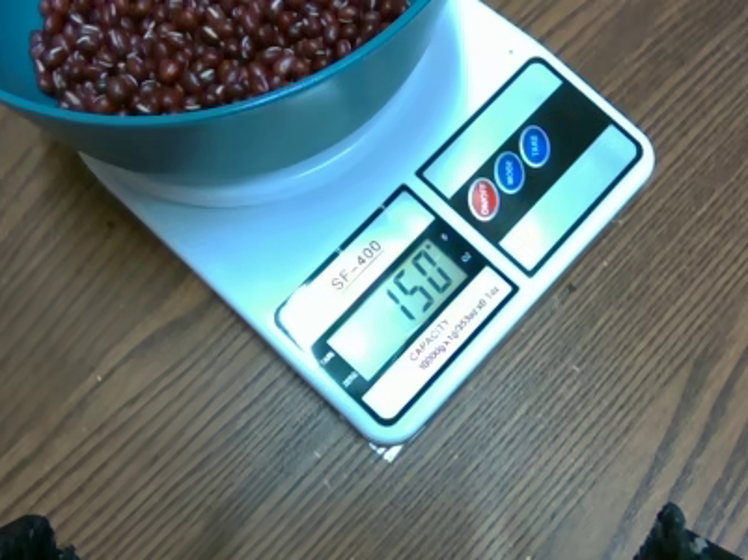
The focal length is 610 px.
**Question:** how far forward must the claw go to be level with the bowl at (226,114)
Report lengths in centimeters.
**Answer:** ~7.4cm.

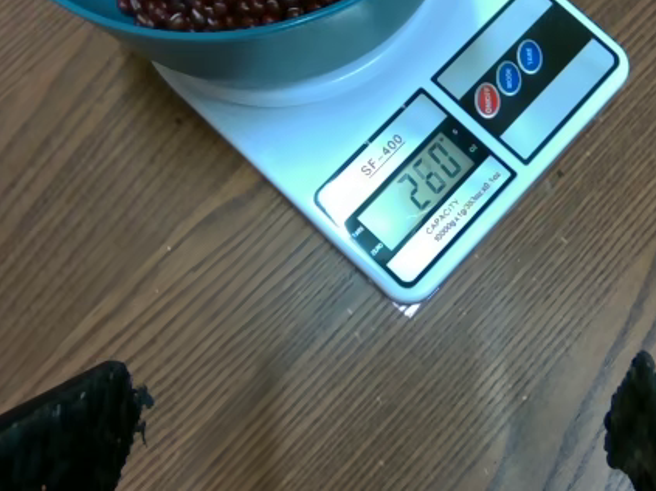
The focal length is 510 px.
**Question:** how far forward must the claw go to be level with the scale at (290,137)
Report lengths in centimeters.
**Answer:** ~13.7cm.

